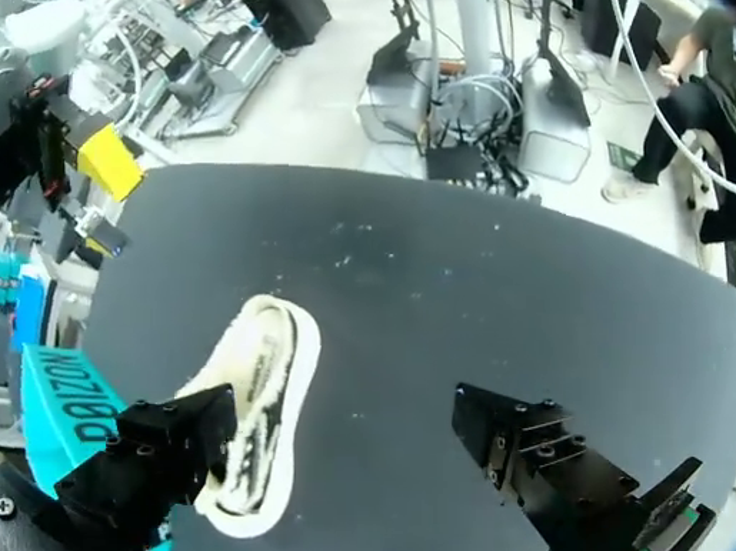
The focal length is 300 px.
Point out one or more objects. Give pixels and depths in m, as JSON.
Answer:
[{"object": "shoe", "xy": [255, 413], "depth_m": 0.191}]

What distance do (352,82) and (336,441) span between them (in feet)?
5.450

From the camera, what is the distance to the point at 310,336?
26.5cm

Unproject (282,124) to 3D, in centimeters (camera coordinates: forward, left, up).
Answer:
(143.3, 44.6, 81.7)

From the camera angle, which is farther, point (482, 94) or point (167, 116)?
point (167, 116)

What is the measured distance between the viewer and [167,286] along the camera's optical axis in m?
0.362

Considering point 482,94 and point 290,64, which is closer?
point 482,94

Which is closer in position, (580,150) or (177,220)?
(177,220)

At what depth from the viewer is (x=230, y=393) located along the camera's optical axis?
98 mm

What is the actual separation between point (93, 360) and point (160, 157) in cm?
99.7

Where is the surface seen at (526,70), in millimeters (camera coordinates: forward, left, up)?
(784, -579, 736)

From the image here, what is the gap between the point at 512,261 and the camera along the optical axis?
0.248 metres

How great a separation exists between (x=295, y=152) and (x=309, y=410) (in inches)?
52.48

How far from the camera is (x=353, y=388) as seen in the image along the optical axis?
0.846 ft

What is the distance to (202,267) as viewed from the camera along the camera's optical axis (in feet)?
1.141

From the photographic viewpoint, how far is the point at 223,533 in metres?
0.242

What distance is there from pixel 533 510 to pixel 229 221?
0.396m

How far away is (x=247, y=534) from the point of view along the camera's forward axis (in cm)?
20.0
